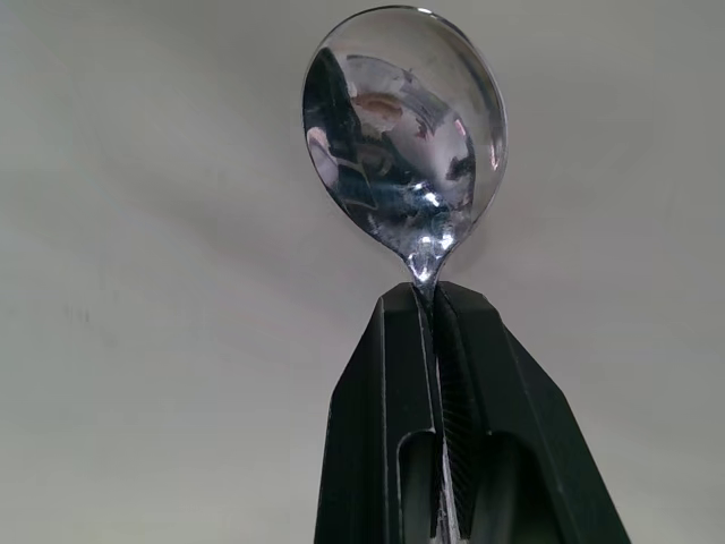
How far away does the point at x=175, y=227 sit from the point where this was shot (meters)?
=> 0.112
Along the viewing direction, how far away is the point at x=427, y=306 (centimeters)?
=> 9.1
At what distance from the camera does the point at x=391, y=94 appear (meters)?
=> 0.092
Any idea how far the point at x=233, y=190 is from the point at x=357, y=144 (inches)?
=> 1.3
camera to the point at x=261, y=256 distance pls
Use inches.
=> 4.3
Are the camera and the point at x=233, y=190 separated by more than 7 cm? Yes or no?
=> Yes
